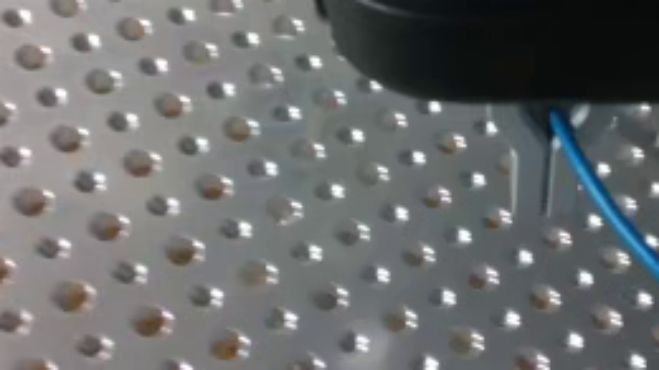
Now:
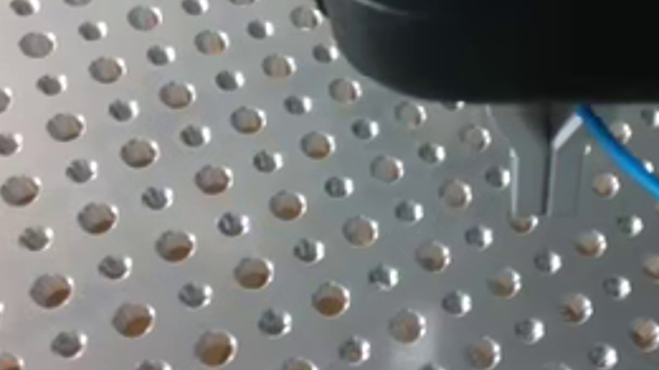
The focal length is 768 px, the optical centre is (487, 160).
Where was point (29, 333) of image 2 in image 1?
out of view
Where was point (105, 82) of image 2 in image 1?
out of view
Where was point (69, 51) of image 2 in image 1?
out of view
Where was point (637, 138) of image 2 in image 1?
hidden
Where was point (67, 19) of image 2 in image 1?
out of view
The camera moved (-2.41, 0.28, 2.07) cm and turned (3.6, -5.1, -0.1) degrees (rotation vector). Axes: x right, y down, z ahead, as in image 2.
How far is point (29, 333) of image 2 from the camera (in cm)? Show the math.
In image 1: out of view, so can't triangulate
Estimated depth ≈ 17.4 cm
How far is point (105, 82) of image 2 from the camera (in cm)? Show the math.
In image 1: out of view, so can't triangulate
Estimated depth ≈ 21.0 cm
